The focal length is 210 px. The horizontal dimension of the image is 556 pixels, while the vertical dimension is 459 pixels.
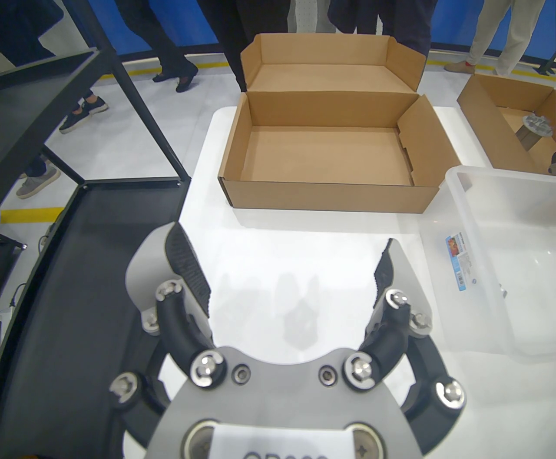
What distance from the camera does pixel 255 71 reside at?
432 millimetres

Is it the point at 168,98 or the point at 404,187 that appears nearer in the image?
the point at 404,187

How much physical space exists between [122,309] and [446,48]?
2763 mm

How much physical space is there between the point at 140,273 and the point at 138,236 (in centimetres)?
54.7

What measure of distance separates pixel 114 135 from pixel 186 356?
1.836 metres

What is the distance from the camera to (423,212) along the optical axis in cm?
29.2

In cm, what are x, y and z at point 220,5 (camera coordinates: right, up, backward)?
(-18.8, 75.6, -63.9)

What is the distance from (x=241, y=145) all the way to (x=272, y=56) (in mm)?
316

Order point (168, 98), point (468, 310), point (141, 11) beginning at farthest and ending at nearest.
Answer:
1. point (168, 98)
2. point (141, 11)
3. point (468, 310)

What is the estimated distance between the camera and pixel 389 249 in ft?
0.350

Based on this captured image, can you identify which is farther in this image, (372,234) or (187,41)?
(187,41)

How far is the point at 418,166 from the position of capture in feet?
1.078

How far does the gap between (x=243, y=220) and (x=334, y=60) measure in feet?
1.564

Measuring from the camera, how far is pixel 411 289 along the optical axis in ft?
0.294

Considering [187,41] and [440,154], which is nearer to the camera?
[440,154]

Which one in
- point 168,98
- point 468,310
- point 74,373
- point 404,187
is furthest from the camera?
point 168,98

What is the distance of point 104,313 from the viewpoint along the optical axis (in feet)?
1.444

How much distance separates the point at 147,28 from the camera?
1.234 metres

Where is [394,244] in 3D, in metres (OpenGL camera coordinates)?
(0.061, -0.006, -0.107)

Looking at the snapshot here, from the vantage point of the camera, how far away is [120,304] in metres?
0.448

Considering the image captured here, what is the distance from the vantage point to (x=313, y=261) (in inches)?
10.93

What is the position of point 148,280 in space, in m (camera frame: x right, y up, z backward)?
(-0.054, -0.021, -0.087)

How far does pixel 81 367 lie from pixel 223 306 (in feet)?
1.295
